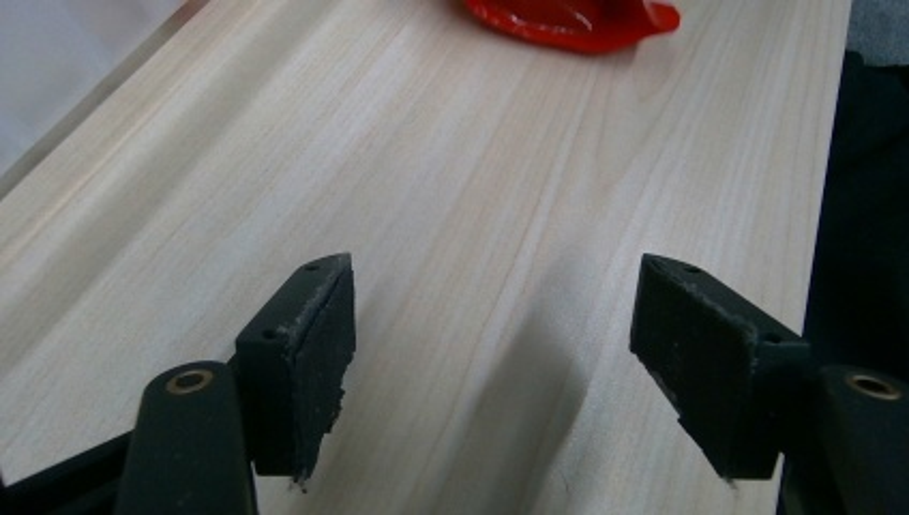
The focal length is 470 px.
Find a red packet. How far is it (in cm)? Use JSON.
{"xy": [582, 26], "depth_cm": 15.3}
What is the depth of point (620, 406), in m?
0.120
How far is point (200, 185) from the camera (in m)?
0.122
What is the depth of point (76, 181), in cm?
11.7
